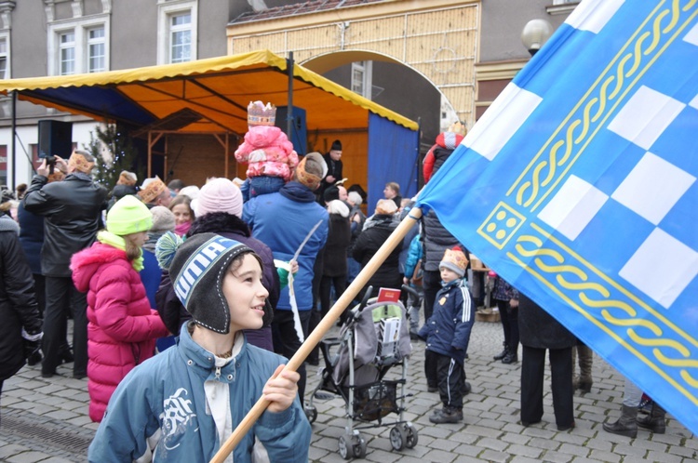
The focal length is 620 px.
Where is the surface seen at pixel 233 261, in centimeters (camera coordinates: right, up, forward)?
(-38, -10, 204)

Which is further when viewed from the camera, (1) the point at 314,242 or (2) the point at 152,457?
(1) the point at 314,242

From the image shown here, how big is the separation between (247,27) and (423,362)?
13357 mm

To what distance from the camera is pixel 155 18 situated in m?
19.4

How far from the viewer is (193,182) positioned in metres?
16.2

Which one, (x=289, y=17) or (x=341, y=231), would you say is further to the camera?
(x=289, y=17)

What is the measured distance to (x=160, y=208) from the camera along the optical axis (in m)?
4.74

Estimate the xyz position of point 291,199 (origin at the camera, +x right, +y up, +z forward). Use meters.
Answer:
(-0.44, 0.25, 4.76)

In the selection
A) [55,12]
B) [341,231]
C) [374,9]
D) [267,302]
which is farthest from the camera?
[55,12]

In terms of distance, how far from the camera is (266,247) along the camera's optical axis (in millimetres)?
3580

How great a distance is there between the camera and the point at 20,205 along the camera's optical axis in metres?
6.82

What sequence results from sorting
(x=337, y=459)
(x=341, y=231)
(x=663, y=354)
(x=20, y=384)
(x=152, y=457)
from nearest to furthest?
(x=663, y=354) < (x=152, y=457) < (x=337, y=459) < (x=20, y=384) < (x=341, y=231)

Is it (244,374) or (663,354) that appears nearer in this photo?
(663,354)

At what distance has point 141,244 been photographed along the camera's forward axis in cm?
404

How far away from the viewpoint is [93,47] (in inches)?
828

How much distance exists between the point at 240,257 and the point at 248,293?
123 millimetres

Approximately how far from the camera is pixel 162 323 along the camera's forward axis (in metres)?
3.70

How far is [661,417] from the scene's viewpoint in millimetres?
5195

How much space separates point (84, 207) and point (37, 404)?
187 cm

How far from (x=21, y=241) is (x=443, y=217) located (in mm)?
6078

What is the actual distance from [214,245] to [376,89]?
21.8 meters

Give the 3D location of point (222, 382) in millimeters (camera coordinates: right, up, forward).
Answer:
(-411, -492, 2018)

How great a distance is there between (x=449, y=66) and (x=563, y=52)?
12913 mm
